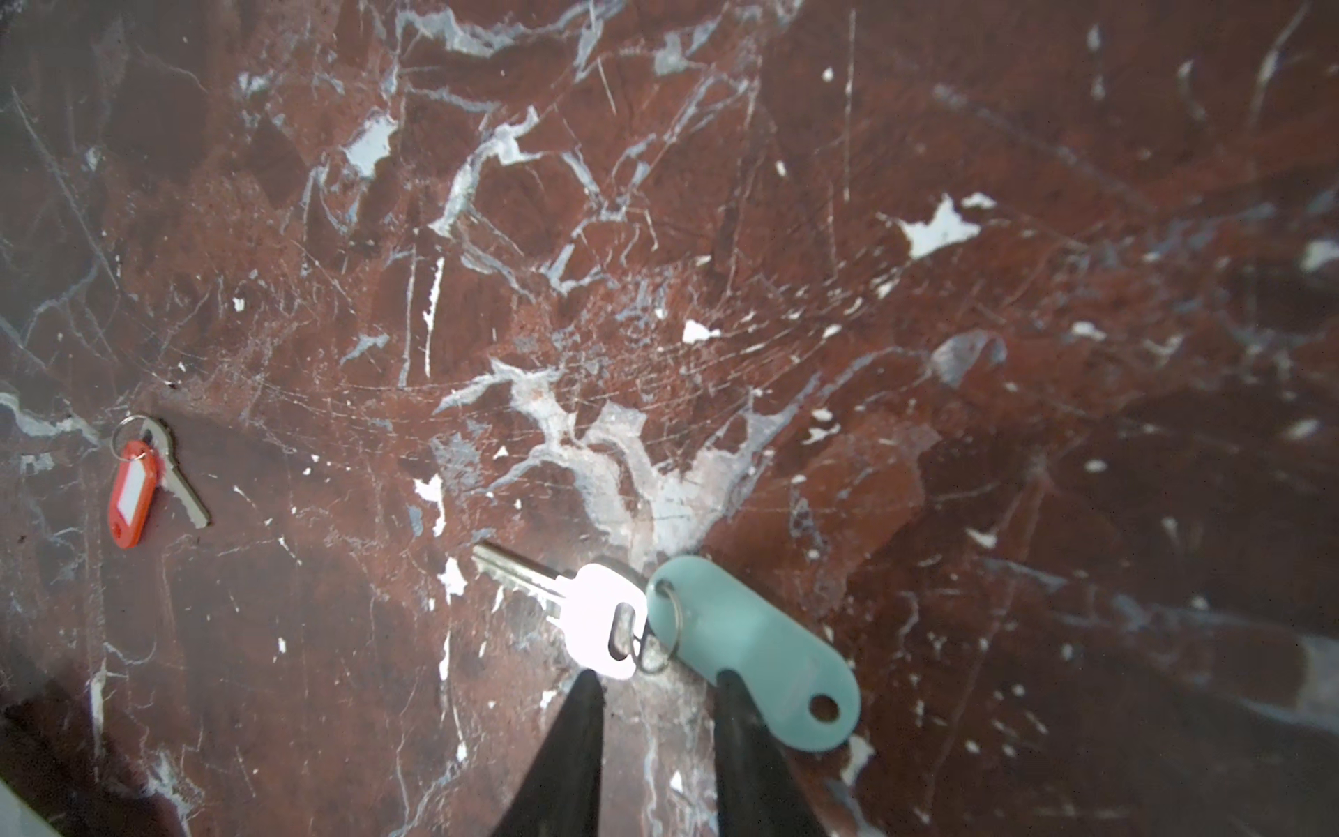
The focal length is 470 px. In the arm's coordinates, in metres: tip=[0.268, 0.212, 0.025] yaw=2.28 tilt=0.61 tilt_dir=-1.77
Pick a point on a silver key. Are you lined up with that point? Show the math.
Silver key: at (160, 437)
Going straight down, the gripper lands at: (673, 655)
Gap right in the picture ≈ -0.213 m
Gap up in the picture ≈ 0.046 m
Picture right, in the arm's axes = (cos(yaw), sin(yaw)) = (cos(2.28), sin(2.28)) = (-0.651, 0.759)
Picture up, in the arm's axes = (-sin(yaw), cos(yaw)) = (-0.759, -0.651)
Move = gap right × picture right + gap up × picture up = -0.213 × (-0.651, 0.759) + 0.046 × (-0.759, -0.651) = (0.104, -0.192) m
Target = tip + move = (0.268, 0.212) + (0.104, -0.192) = (0.372, 0.020) m
Length of the move = √(0.104² + (-0.192)²) = 0.218 m
Lined up (within 0.02 m)? 0.218 ≥ 0.02, so no
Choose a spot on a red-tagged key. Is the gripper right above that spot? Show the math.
Red-tagged key: at (137, 475)
Going straight down, the gripper lands at: (673, 655)
Gap right in the picture ≈ -0.229 m
Gap up in the picture ≈ 0.031 m
Picture right, in the arm's axes = (cos(yaw), sin(yaw)) = (cos(2.28), sin(2.28)) = (-0.651, 0.759)
Picture up, in the arm's axes = (-sin(yaw), cos(yaw)) = (-0.759, -0.651)
Move = gap right × picture right + gap up × picture up = -0.229 × (-0.651, 0.759) + 0.031 × (-0.759, -0.651) = (0.126, -0.194) m
Target = tip + move = (0.268, 0.212) + (0.126, -0.194) = (0.394, 0.018) m
Length of the move = √(0.126² + (-0.194)²) = 0.231 m
Lined up (within 0.02 m)? 0.231 ≥ 0.02, so no
